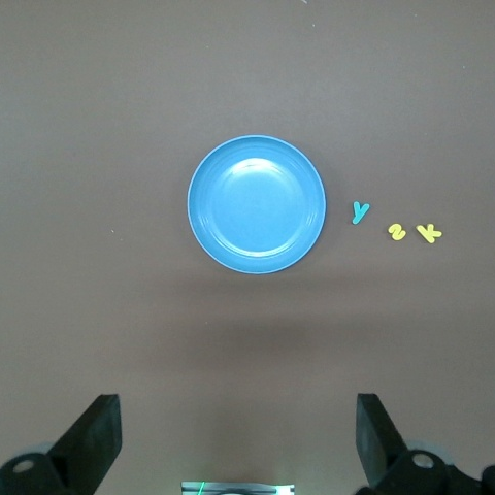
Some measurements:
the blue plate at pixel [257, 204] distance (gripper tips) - 44.2 centimeters
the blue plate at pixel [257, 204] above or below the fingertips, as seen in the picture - above
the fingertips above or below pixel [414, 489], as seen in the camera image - above
